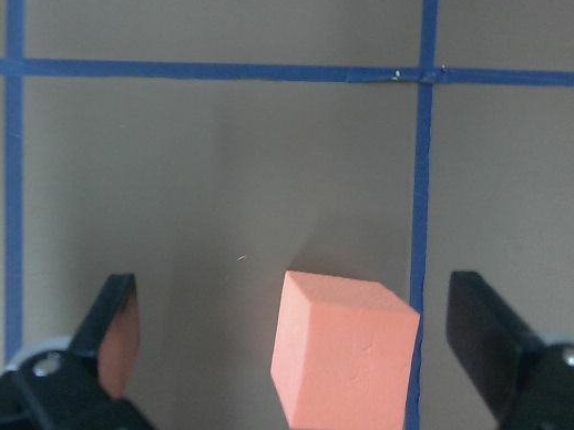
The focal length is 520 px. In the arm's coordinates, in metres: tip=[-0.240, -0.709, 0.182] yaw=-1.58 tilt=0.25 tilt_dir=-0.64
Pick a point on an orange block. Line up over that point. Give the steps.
Orange block: at (345, 341)
Where the gripper would land: (239, 225)
Gap right in the image ≈ 0.047 m
Gap up in the image ≈ -0.054 m
Image right, in the arm's axes = (cos(yaw), sin(yaw)) = (cos(-1.58), sin(-1.58)) = (-0.009, -1.000)
Image up, in the arm's axes = (-sin(yaw), cos(yaw)) = (1.000, -0.009)
Move = gap right * image right + gap up * image up = 0.047 * (-0.009, -1.000) + (-0.054) * (1.000, -0.009) = (-0.054, -0.047) m
New position = tip + move = (-0.240, -0.709) + (-0.054, -0.047) = (-0.294, -0.756) m
Distance to move = sqrt((-0.054)^2 + (-0.047)^2) = 0.072 m
Lined up already (within 0.02 m)? 0.072 >= 0.02, so no
